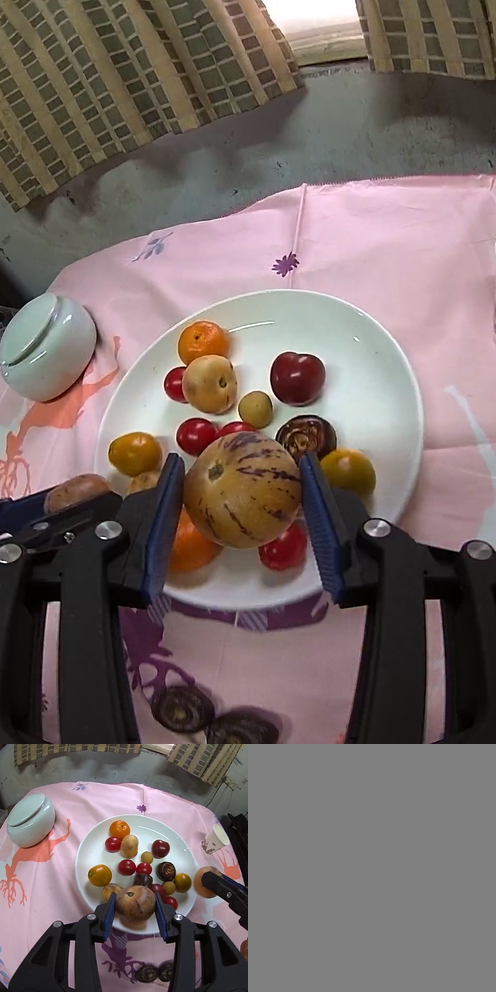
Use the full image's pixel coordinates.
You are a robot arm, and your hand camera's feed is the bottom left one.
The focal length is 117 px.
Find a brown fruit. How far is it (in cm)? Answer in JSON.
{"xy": [135, 906], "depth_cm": 9.7}
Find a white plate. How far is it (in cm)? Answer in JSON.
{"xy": [184, 851], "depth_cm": 27.1}
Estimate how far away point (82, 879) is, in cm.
18.0
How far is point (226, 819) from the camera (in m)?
0.928
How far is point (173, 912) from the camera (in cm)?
8.7
